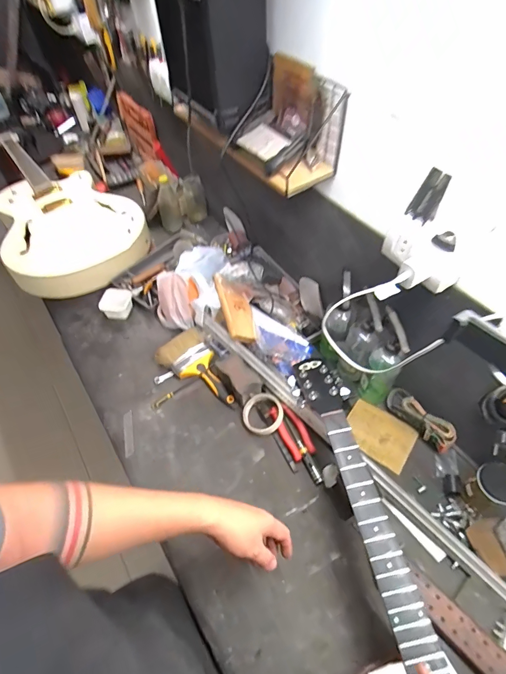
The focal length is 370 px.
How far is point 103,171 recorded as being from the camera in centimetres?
142.2

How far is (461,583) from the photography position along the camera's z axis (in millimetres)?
628

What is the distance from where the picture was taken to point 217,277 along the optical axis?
94.6cm

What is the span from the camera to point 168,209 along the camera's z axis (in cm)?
126.8

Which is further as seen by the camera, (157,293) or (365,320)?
(157,293)

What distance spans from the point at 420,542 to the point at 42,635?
63.8 centimetres

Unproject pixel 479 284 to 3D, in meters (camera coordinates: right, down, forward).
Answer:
(0.361, -0.084, 0.595)

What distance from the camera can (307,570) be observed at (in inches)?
25.45

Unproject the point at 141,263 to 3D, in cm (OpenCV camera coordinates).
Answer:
(-33.5, -22.1, 112.7)

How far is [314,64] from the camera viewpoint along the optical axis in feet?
2.02

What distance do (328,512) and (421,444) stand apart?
0.818 feet

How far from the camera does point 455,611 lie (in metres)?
0.60

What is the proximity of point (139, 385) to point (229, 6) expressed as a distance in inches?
29.13

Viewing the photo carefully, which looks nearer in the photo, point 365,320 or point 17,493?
point 17,493

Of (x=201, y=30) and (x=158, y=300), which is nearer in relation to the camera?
(x=201, y=30)

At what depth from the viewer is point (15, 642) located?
20.8 centimetres

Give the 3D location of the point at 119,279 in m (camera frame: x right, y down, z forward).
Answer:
(-0.380, -0.164, 1.063)

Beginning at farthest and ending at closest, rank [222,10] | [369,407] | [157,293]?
[157,293], [369,407], [222,10]

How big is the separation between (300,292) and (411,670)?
2.401 feet

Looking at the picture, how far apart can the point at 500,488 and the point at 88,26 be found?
176.7 cm

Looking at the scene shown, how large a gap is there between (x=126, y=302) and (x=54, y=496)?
2.045ft

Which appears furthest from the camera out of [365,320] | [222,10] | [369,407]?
[369,407]

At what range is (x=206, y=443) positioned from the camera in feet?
2.60
